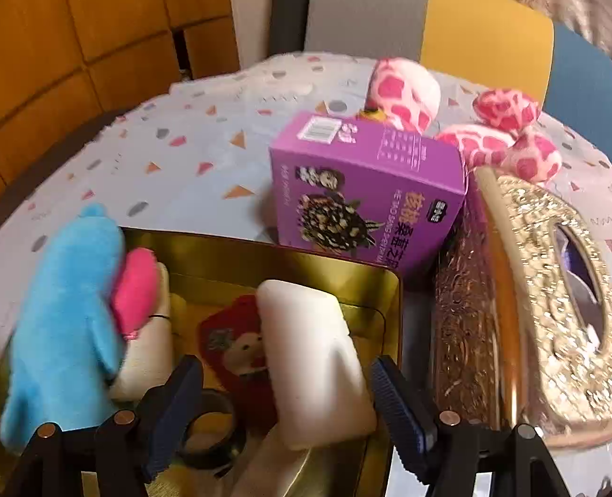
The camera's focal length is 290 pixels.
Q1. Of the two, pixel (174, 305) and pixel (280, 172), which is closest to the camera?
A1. Pixel (280, 172).

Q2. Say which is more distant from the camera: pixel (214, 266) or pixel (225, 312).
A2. Pixel (214, 266).

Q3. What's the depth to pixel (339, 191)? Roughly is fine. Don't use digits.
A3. Seven inches.

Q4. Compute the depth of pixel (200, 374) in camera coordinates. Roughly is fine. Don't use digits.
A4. Four inches.

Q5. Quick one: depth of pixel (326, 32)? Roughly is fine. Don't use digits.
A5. Twenty-eight inches.

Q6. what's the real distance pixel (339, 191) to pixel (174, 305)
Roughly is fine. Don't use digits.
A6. Six inches.

